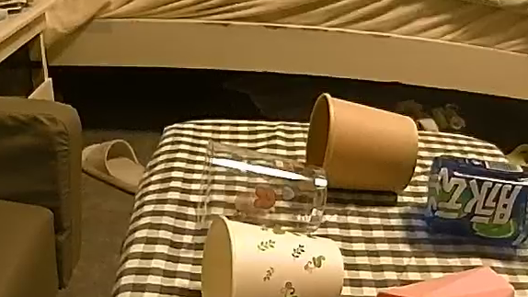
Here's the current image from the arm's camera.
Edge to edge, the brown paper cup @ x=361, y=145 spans 0.076 m.
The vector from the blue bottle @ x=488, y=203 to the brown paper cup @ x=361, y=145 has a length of 0.121 m.
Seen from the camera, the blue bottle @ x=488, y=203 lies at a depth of 0.425 m.
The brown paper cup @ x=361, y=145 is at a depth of 0.473 m.
